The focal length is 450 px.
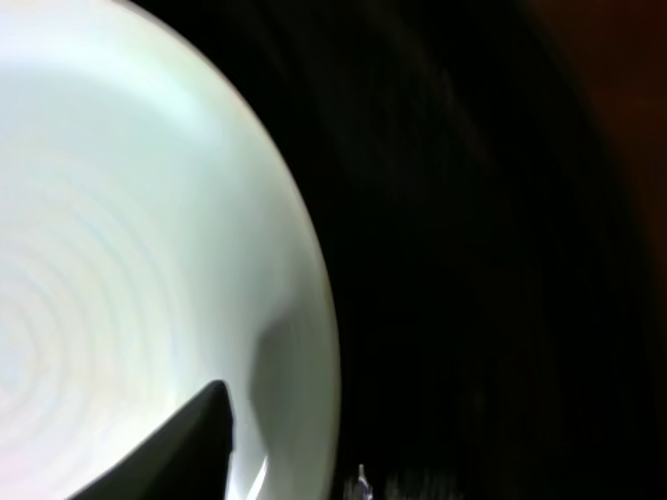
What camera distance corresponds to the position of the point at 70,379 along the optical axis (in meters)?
0.116

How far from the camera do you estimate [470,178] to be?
11.2cm

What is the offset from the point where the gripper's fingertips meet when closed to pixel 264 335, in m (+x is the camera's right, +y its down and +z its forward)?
(-0.016, -0.014, 0.014)

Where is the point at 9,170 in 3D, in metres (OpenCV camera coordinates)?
(-0.085, -0.021, 0.116)

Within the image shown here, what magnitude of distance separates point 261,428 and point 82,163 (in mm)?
81

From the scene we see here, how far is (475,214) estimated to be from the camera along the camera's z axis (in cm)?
11.2

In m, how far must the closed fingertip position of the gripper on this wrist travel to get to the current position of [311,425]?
0.017

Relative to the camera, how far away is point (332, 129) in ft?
0.378

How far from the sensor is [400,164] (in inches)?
4.48

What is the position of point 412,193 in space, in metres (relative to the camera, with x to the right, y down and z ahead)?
(0.020, -0.014, 0.113)

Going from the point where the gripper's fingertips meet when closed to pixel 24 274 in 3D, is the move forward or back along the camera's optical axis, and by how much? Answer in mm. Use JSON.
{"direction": "forward", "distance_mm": 23}

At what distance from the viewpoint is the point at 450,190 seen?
11.3cm

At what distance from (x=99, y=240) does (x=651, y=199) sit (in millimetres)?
138

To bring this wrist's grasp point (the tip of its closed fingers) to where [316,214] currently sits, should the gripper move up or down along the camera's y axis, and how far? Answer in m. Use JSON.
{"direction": "up", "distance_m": 0.043}

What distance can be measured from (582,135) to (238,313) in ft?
0.314

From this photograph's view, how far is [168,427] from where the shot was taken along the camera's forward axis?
0.237 ft

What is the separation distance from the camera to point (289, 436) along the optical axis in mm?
109

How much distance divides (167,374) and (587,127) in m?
0.121

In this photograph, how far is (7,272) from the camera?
11.8 centimetres

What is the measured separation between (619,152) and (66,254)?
0.467 feet

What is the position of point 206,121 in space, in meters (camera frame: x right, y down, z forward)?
(-0.032, -0.032, 0.111)
